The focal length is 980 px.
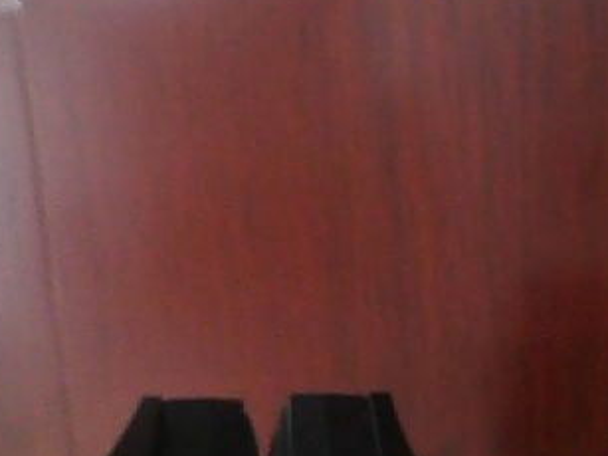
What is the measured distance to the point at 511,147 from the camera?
122 millimetres

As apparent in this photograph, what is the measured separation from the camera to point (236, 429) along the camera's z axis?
103 mm

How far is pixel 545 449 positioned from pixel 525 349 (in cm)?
1.3

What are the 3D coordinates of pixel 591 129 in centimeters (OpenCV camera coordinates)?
(3.3, -1.1, 11.4)

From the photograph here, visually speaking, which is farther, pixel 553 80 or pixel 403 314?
pixel 403 314

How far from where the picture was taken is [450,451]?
0.14 meters

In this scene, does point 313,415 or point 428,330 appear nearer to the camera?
point 313,415

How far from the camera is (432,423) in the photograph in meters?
0.14

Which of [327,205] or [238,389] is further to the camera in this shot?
[238,389]

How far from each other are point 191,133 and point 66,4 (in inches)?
1.96

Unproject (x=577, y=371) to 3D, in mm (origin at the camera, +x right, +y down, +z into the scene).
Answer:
(33, 18, 122)

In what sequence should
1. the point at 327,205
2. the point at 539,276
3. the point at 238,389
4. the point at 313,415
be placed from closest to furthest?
1. the point at 313,415
2. the point at 539,276
3. the point at 327,205
4. the point at 238,389

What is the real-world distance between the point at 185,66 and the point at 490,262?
7.4 centimetres

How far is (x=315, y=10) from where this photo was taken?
144 millimetres

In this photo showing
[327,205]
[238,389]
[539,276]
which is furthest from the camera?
[238,389]

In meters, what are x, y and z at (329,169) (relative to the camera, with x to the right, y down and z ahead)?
(0.004, -0.009, 0.150)

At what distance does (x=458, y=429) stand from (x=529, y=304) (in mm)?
23

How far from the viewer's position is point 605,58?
0.365 ft

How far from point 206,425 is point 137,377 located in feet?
0.39

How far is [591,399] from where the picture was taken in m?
0.12

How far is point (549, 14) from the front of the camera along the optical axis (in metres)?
0.12

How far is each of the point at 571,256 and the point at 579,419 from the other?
0.068 feet

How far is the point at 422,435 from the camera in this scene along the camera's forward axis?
0.14 metres
